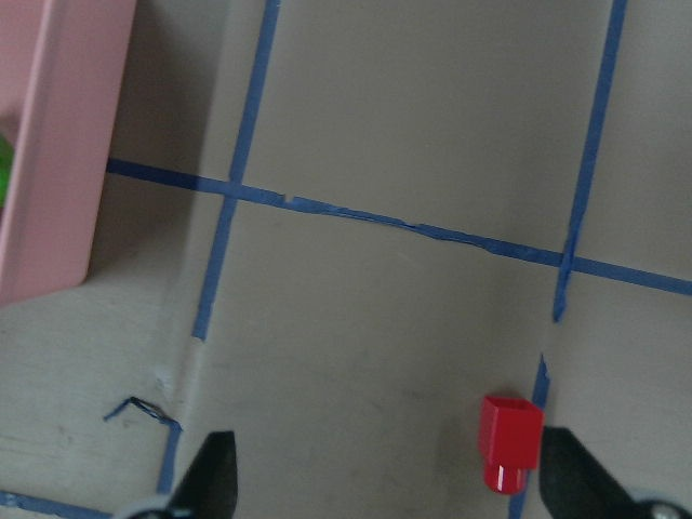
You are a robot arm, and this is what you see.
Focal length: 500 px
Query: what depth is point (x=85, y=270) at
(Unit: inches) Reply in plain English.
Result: Seen from the camera, point (x=85, y=270) lies at a depth of 13.4 in.
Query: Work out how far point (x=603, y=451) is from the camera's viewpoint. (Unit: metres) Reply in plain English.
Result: Point (x=603, y=451) is at a depth of 0.346 m.
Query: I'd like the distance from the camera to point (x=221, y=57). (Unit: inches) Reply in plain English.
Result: Seen from the camera, point (x=221, y=57) lies at a depth of 13.6 in.
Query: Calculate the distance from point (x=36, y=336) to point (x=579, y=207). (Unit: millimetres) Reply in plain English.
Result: Straight-line distance, point (x=36, y=336) to point (x=579, y=207): 384 mm.
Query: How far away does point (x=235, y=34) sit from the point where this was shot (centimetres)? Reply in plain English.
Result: Seen from the camera, point (x=235, y=34) lies at a depth of 34.6 cm.
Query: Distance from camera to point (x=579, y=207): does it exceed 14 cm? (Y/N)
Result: Y
